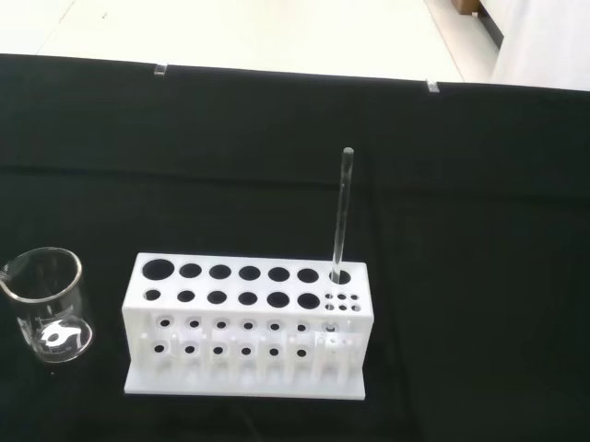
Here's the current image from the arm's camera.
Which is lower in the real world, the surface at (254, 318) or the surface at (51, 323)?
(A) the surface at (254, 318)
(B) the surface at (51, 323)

(B) the surface at (51, 323)

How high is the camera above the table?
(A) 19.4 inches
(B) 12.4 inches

(A) 19.4 inches

